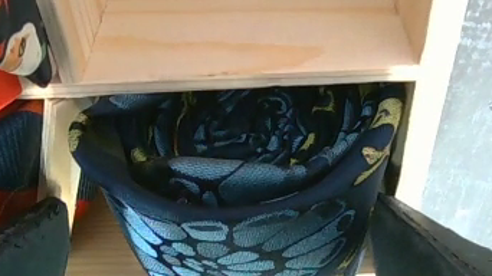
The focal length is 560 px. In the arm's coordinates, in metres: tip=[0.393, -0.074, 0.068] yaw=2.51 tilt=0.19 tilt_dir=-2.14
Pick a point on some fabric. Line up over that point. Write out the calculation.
Fabric: pixel (242, 191)
Where the gripper would land: (216, 208)
Gap right in the picture ~ 0.006 m
Gap up in the picture ~ 0.026 m
Picture right, in the arm's axes = (cos(yaw), sin(yaw)) = (cos(2.51), sin(2.51)) = (-0.807, 0.590)
Picture up, in the arm's axes = (-sin(yaw), cos(yaw)) = (-0.590, -0.807)
Move = gap right * picture right + gap up * picture up = 0.006 * (-0.807, 0.590) + 0.026 * (-0.590, -0.807) = (-0.020, -0.017) m
Target = tip + move = (0.393, -0.074) + (-0.020, -0.017) = (0.373, -0.091) m
Length of the move = sqrt((-0.020)**2 + (-0.017)**2) = 0.026 m
Lined up before the move (within 0.02 m)? 0.026 >= 0.02, so no
